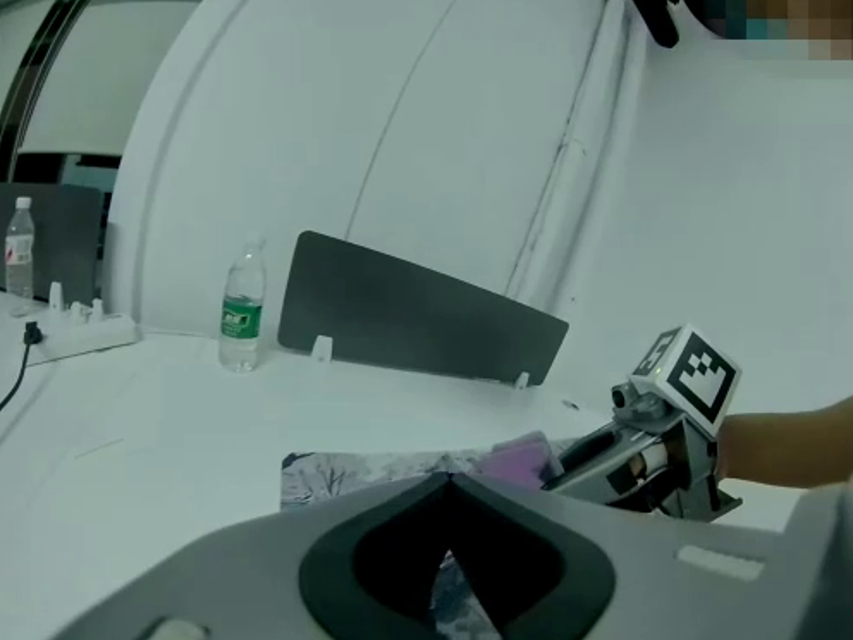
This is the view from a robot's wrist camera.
width check, the dark divider panel vs 100 millimetres: is it wider
Write 1 for yes and 0 for no.
1
Estimate the camera's range to the dark divider panel. Tell me briefly.
Depth: 596 millimetres.
